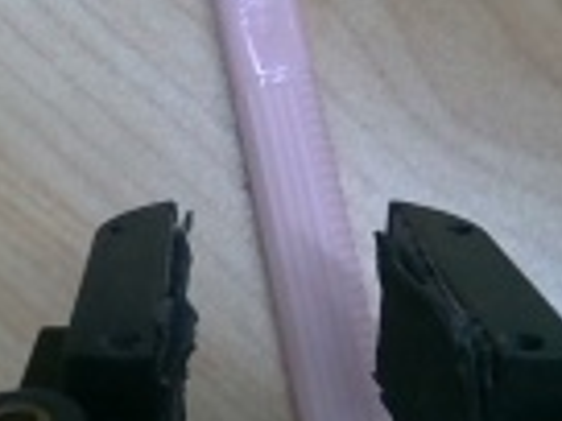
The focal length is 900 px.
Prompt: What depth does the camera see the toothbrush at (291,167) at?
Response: 13.7 centimeters

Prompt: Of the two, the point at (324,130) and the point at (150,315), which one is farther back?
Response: the point at (324,130)

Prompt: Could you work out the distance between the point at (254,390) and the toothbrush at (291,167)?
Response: 3.4 centimeters

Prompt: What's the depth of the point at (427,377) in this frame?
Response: 8.7 centimeters

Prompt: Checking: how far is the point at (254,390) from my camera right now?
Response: 13.0 centimeters

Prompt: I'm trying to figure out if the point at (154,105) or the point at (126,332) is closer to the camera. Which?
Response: the point at (126,332)

